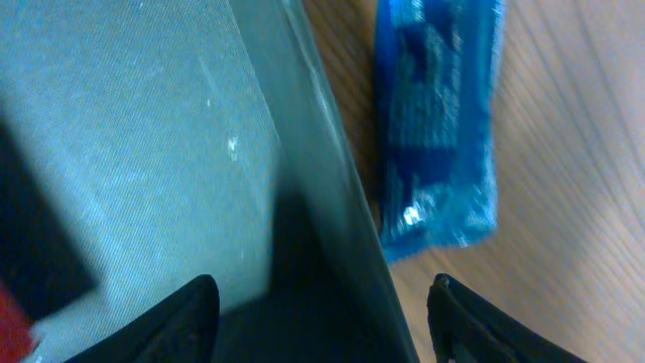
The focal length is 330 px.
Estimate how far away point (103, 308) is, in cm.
12.8
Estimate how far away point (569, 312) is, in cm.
20.1
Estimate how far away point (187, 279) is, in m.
0.135
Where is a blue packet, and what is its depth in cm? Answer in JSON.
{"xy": [437, 131], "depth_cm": 12.2}
